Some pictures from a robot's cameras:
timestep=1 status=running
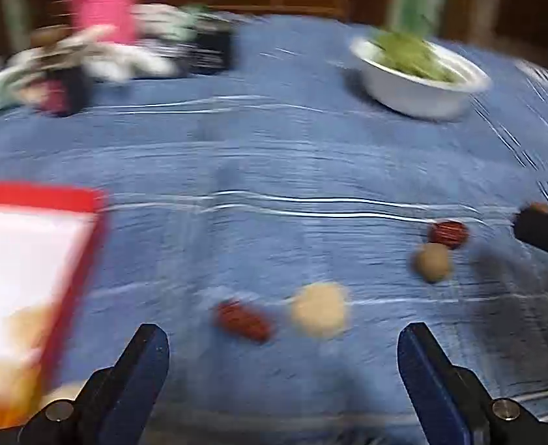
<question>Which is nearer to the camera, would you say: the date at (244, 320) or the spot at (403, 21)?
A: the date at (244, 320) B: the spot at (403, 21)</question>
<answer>A</answer>
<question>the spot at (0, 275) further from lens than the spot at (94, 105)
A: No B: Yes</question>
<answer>A</answer>
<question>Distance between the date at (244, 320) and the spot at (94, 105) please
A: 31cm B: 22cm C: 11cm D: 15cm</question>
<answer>A</answer>
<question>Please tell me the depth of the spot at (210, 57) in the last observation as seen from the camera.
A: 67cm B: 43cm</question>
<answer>B</answer>
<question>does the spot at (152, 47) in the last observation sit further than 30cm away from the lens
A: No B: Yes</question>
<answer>B</answer>
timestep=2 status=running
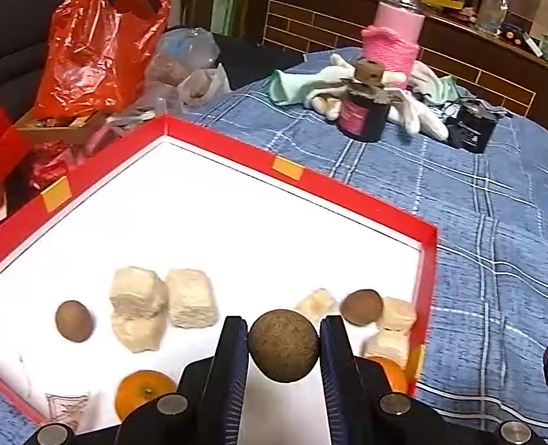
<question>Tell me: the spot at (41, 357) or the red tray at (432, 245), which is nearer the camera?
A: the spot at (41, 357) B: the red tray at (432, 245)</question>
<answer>A</answer>
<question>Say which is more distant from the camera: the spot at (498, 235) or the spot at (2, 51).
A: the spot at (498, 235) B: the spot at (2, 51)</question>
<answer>B</answer>
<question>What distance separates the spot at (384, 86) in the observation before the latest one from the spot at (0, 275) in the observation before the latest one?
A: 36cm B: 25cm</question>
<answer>A</answer>
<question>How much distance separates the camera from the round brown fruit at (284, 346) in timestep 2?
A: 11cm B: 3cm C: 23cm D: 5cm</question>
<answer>A</answer>
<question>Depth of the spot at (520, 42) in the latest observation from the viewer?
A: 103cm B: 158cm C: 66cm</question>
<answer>A</answer>
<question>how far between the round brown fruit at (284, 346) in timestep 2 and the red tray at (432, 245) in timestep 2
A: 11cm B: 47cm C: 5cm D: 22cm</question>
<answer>D</answer>
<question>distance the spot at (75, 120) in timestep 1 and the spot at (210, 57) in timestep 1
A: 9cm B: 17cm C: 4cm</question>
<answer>B</answer>
